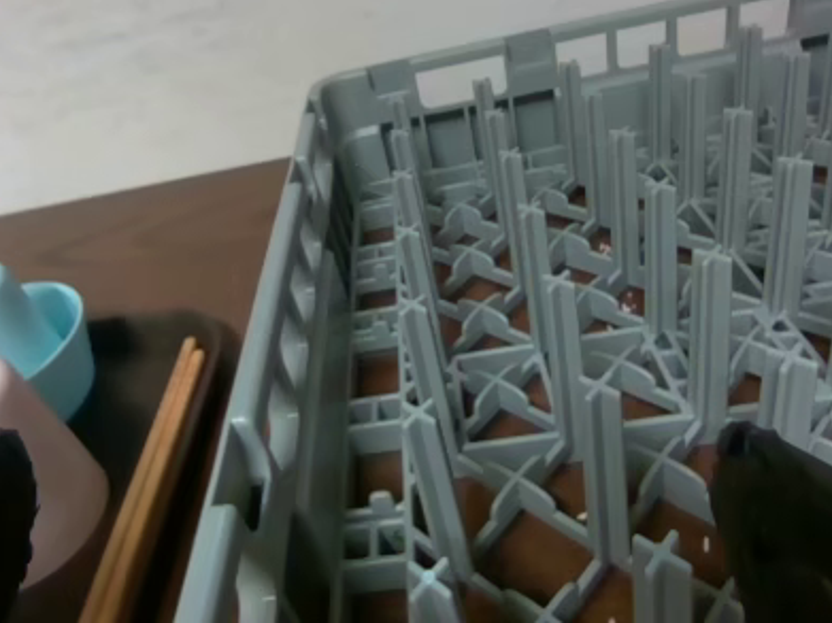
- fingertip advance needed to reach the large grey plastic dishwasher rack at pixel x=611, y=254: 27cm
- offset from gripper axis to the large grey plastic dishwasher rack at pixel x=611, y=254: 14cm to the right and 9cm down
